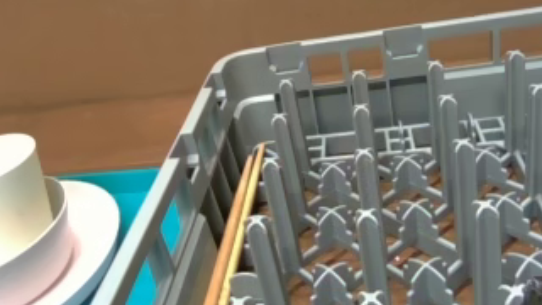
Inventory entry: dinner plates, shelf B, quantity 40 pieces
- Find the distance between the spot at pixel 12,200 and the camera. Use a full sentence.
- The z-distance from the camera to the spot at pixel 12,200 is 36.7 cm.
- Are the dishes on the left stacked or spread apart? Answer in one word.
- Stacked
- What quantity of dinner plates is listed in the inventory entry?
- 40 pieces
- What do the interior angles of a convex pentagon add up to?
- 540 degrees
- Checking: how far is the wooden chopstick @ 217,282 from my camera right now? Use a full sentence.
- The distance between the camera and the wooden chopstick @ 217,282 comes out to 33.1 cm.
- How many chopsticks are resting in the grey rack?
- There are two chopsticks in the rack.
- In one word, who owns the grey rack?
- Unknown
